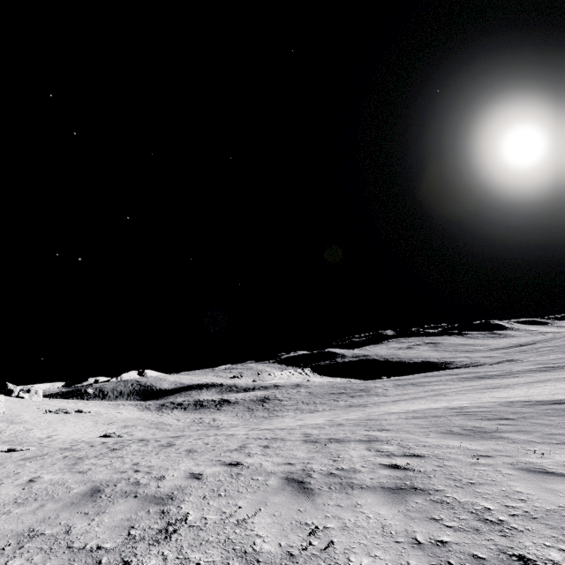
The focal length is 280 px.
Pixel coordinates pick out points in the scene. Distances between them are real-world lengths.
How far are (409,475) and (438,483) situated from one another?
0.57 metres

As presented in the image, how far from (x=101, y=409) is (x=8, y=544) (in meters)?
63.4

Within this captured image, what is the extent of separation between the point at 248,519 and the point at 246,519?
26 mm

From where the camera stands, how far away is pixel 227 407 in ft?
175

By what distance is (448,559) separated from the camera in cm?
279

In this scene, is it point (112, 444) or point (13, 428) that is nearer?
point (112, 444)

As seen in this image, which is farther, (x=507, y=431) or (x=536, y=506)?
(x=507, y=431)

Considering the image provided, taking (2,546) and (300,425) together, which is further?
(300,425)

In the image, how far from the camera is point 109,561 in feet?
10.7

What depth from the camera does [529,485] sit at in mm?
4176

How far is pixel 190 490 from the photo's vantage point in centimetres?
528

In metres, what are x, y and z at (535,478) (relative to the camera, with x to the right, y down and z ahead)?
(3.98, 3.08, 4.45)

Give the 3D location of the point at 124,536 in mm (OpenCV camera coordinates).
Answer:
(-2144, 3434, 3822)

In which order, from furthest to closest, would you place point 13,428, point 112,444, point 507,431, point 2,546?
point 13,428 → point 112,444 → point 507,431 → point 2,546

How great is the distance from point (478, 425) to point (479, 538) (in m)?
7.72

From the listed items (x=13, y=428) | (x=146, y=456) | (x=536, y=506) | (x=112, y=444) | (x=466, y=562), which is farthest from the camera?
(x=13, y=428)

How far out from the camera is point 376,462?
596 centimetres

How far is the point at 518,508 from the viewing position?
3.56 metres

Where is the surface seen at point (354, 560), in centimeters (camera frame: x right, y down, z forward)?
(74, 287, 292)

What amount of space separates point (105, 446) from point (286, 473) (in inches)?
436

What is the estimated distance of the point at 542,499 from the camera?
12.1 ft

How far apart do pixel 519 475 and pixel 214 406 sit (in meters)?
58.0

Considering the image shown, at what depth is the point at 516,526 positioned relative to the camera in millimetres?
3189
